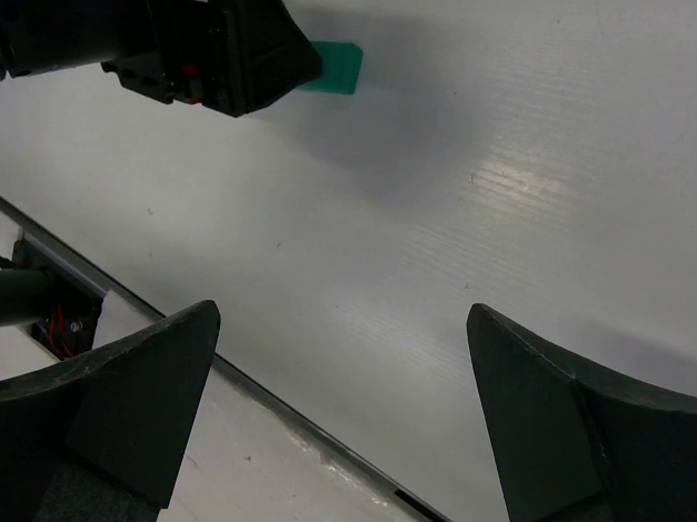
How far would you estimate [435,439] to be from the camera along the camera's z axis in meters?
0.264

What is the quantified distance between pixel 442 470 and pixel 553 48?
24.6cm

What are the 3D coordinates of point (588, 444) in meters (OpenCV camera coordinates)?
(0.039, 0.030, 0.069)

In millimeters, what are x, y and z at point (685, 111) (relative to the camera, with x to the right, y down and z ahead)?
(154, -68, 193)

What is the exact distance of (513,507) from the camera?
0.343ft

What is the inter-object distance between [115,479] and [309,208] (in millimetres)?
237

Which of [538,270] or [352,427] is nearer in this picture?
[538,270]

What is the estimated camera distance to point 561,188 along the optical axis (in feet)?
0.727

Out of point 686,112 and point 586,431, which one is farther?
point 686,112

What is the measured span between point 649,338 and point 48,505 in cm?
23.2

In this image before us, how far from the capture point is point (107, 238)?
0.458 m

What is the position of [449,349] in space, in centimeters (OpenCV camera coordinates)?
(6.0, 5.2, 25.7)

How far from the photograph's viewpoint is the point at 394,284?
0.276 m

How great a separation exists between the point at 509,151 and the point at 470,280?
0.245 feet

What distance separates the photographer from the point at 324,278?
1.003 feet

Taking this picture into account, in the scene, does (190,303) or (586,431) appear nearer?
(586,431)

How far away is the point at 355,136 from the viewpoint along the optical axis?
289 mm

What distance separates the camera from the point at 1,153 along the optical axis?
0.600 meters

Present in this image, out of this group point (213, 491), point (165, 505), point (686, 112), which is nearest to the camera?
point (165, 505)

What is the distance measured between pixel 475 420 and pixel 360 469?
0.299 feet

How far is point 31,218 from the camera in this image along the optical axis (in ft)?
1.825

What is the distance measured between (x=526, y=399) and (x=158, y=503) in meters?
0.093

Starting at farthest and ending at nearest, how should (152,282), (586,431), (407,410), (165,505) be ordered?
(152,282) → (407,410) → (165,505) → (586,431)
